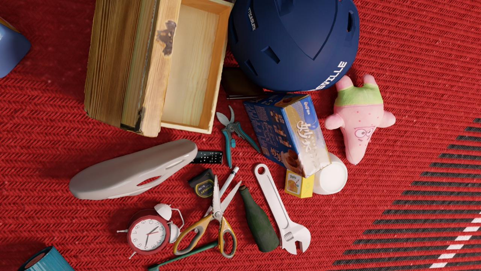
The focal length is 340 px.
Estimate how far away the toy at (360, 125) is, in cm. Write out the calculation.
Edge pixels: (368, 74), (353, 164)
Real size across the line of sight: about 23.3 cm
Size in the image = sqrt((368 - 353)^2 + (164 - 74)^2) = 91 px
Distance from the camera = focal length * real size / size in the image = 340 * 23.3 / 91 = 87.1 cm
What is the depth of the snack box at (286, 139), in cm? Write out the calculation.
Edge pixels: (273, 92), (304, 177)
Real size across the line of sight: about 19.9 cm
Size in the image = sqrt((304 - 273)^2 + (177 - 92)^2) = 90 px
Distance from the camera = focal length * real size / size in the image = 340 * 19.9 / 90 = 75.2 cm
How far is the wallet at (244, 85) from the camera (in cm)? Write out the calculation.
Edge pixels: (223, 88), (262, 88)
Real size across the line of sight: about 8.7 cm
Size in the image = 262 - 223 = 39 px
Distance from the camera = focal length * real size / size in the image = 340 * 8.7 / 39 = 75.8 cm
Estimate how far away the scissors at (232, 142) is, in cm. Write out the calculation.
Edge pixels: (229, 105), (230, 167)
Real size across the line of sight: about 14.8 cm
Size in the image = sqrt((230 - 229)^2 + (167 - 105)^2) = 62 px
Distance from the camera = focal length * real size / size in the image = 340 * 14.8 / 62 = 81.2 cm
